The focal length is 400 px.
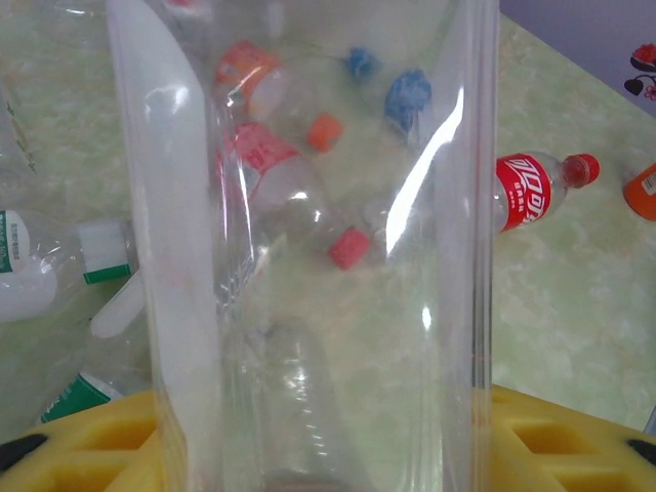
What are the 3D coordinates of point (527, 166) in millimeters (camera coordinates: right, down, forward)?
(162, -64, 325)

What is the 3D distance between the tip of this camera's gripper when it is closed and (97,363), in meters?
0.23

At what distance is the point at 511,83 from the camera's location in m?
0.47

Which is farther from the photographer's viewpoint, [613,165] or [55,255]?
[613,165]

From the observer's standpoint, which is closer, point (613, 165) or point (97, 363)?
point (97, 363)

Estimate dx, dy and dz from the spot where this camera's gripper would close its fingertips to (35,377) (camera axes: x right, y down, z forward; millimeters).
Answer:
(-188, 55, 159)

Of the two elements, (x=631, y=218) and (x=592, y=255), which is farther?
(x=631, y=218)

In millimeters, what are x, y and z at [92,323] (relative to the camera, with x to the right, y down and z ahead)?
(-152, 50, 257)

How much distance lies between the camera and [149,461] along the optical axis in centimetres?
5.9

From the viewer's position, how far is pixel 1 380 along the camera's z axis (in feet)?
0.82

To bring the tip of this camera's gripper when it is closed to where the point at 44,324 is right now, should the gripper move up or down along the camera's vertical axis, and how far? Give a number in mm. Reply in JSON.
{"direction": "down", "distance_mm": 24}

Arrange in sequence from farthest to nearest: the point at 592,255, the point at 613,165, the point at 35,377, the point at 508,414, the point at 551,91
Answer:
1. the point at 551,91
2. the point at 613,165
3. the point at 592,255
4. the point at 35,377
5. the point at 508,414

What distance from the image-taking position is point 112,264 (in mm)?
272

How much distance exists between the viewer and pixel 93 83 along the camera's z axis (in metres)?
0.37

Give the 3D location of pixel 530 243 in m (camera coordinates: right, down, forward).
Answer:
(0.186, -0.002, 0.368)

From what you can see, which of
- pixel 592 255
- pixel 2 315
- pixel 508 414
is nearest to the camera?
pixel 508 414

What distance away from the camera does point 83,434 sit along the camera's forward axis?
0.07 meters

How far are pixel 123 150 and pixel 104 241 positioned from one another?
0.344 ft

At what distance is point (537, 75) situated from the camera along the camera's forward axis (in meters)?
0.49

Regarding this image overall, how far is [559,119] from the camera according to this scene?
0.46 metres

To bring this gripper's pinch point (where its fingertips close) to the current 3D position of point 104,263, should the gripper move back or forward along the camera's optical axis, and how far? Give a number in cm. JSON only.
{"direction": "forward", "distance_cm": 17.6}

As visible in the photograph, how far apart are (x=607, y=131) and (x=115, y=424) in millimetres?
557

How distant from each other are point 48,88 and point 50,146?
0.224ft

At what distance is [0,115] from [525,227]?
17.18 inches

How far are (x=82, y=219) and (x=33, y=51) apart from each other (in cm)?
19.9

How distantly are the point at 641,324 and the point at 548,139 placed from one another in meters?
0.21

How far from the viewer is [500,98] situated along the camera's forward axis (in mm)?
457
